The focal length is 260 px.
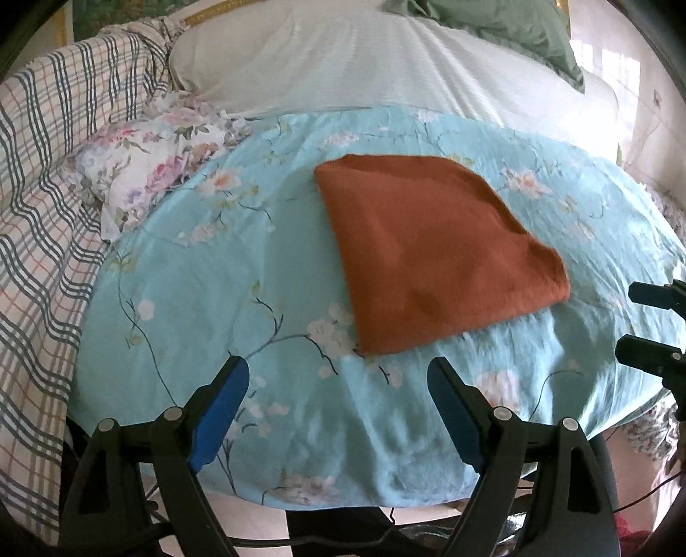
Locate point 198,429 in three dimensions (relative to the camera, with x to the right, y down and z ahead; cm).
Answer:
(-4.2, 4.2, 6.3)

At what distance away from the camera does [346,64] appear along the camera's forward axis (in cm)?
43.5

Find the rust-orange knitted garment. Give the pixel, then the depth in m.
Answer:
[433, 253], 0.224 m

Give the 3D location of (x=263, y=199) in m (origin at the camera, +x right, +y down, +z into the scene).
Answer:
(-0.107, -0.128, 0.355)

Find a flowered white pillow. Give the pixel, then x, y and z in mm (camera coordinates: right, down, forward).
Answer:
(146, 167), at (-354, -223, 357)

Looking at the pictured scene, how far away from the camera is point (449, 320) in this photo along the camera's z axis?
0.605 ft

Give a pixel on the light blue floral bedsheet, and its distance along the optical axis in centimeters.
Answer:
(215, 300), 24.6 centimeters

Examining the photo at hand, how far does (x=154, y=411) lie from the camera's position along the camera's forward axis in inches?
6.74

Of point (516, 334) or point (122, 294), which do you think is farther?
point (122, 294)

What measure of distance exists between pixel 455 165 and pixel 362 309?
273mm

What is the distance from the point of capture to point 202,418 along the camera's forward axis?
6.7 cm

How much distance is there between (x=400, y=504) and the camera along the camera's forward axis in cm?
15.6

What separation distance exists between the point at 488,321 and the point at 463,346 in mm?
29

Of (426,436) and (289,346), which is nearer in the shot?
(426,436)

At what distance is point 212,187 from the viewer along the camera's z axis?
39.7 centimetres

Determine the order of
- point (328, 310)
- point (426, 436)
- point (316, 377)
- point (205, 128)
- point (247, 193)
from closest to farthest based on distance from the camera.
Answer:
point (426, 436) → point (316, 377) → point (328, 310) → point (247, 193) → point (205, 128)

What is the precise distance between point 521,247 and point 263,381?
0.28 meters

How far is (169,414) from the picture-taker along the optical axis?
66 mm

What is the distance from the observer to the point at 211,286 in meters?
0.26

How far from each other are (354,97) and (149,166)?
0.46 metres
